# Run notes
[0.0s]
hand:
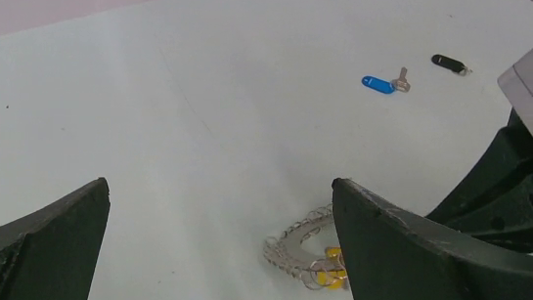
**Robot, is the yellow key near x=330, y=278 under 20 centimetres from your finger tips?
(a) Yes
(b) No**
b

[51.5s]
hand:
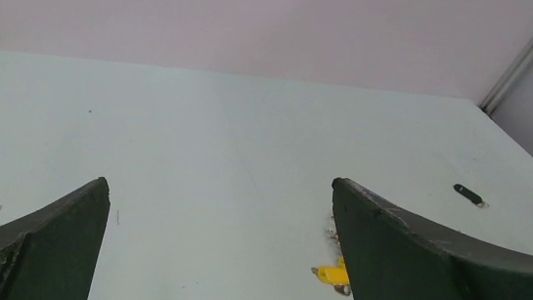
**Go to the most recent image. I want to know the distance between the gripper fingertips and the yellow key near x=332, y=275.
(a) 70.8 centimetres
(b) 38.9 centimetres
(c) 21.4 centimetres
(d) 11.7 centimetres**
b

